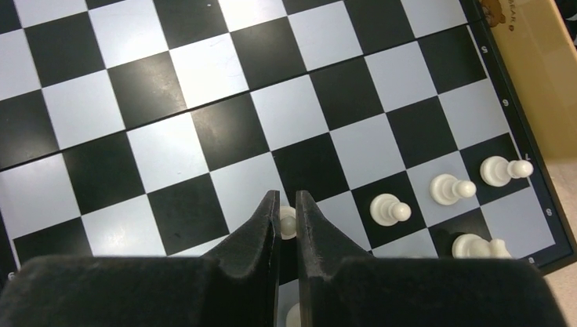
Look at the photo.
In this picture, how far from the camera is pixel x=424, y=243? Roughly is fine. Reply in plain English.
7 in, roughly.
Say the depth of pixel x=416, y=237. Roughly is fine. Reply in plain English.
I'd say 7 in.
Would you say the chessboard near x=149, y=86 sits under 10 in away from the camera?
Yes
